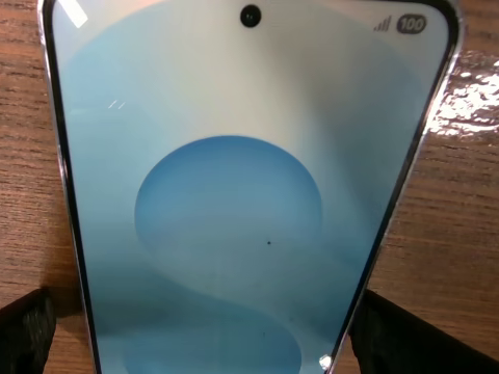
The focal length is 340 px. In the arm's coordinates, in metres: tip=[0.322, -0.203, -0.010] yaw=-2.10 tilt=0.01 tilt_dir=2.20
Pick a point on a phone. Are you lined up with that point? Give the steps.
Phone: pixel (240, 107)
Spot straight below the gripper: (202, 307)
Error right in the image ≈ 0.006 m
Error up in the image ≈ 0.058 m
Image right, in the arm's axes = (cos(yaw), sin(yaw)) = (cos(-2.10), sin(-2.10)) = (-0.505, -0.863)
Image up, in the arm's axes = (-sin(yaw), cos(yaw)) = (0.863, -0.505)
Move = error right × image right + error up × image up = 0.006 × (-0.505, -0.863) + 0.058 × (0.863, -0.505) = (0.047, -0.034) m
New position = tip + move = (0.322, -0.203) + (0.047, -0.034) = (0.369, -0.237) m
Length of the move = √(0.047² + (-0.034)²) = 0.058 m
Lined up (within 0.02 m)? 0.058 ≥ 0.02, so no
